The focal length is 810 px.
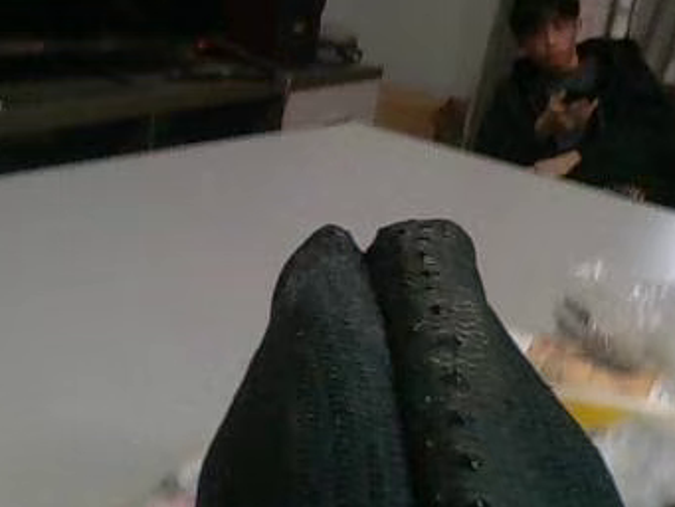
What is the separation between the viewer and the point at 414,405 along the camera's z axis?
0.066 meters

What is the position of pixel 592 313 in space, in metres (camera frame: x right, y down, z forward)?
(0.134, 0.032, 0.432)

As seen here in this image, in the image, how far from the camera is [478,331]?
0.072 meters

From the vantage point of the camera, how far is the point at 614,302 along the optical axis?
429mm

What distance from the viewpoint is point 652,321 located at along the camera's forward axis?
42.1 centimetres

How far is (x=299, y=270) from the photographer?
3.40 inches

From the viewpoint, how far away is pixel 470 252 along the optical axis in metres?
0.091

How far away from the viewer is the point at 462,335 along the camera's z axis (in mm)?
71

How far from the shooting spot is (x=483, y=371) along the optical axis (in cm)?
6.7

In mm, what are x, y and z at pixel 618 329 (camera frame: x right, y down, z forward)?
(143, 39, 421)

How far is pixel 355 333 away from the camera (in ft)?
0.237
